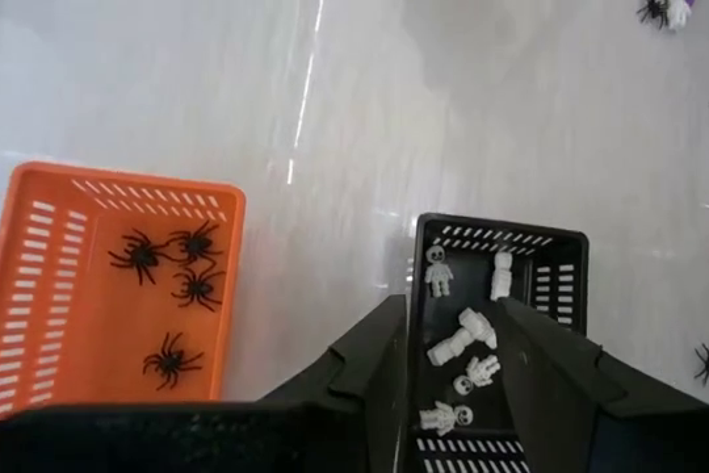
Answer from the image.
**If I poke the orange tray at pixel 83,321 on its right side, will it slide toward the centre of the photo?**
No.

**Coming at the spider at pixel 167,360 from the side nearest the gripper: is that from the right or left in the image?**
Right.

